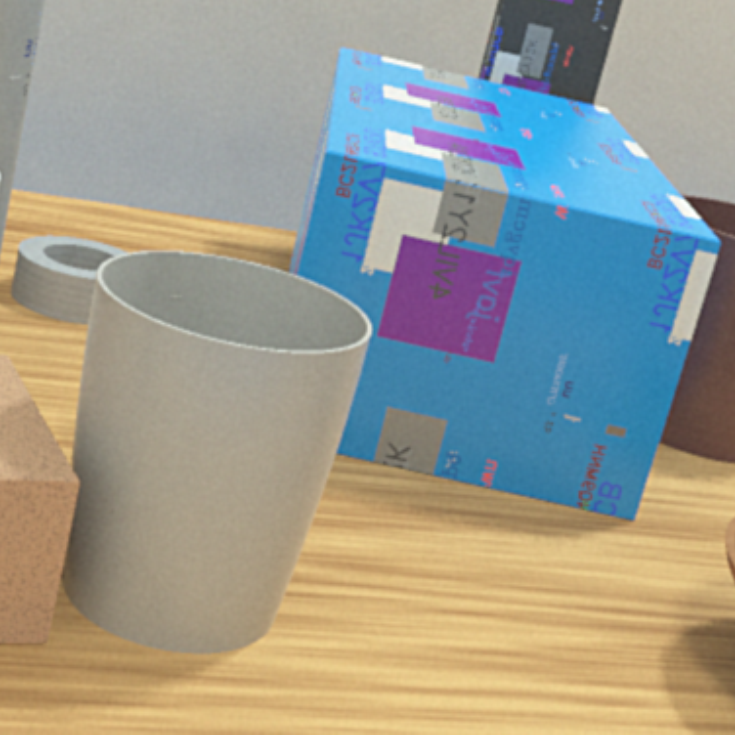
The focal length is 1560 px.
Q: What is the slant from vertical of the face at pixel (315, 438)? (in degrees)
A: 3
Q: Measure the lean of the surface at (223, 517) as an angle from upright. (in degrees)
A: 5
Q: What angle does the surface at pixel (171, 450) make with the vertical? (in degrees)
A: 4
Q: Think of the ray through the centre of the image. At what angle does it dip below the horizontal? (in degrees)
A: 19
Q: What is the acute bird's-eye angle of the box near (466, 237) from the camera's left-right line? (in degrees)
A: 90
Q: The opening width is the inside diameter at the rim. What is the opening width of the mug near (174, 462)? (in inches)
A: 2.7
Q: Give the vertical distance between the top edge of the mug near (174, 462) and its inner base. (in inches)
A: 3.1
